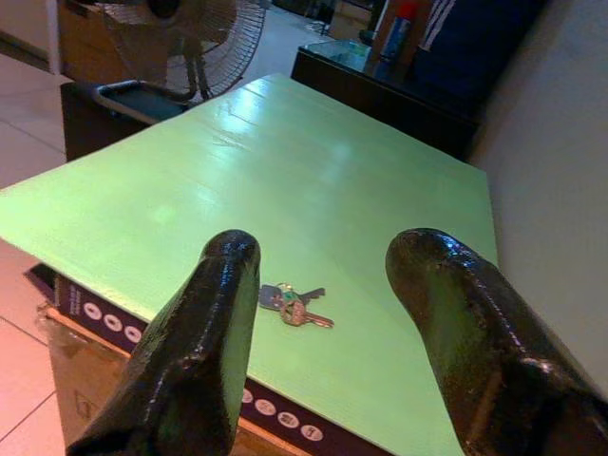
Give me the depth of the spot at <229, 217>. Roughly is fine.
Roughly 38 cm.
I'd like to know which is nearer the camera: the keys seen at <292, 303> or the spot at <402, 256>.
The spot at <402, 256>.
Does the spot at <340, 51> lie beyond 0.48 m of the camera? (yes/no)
Yes.
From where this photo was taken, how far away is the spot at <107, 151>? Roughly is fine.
Roughly 40 cm.
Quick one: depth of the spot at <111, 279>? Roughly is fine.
Roughly 28 cm.
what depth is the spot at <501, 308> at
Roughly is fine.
Roughly 7 cm.
